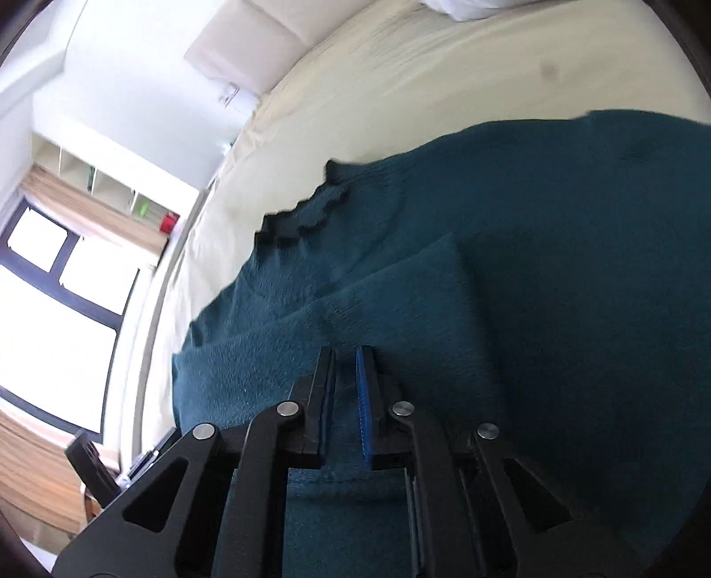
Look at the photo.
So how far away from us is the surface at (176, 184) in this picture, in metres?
~1.712 m
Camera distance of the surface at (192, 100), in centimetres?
~150.3 cm
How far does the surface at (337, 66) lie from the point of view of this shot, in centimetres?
~56.7 cm
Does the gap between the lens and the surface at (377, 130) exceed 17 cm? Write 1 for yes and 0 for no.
1
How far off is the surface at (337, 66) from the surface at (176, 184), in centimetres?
~173.7 cm
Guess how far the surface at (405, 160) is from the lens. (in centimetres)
~17.5 cm
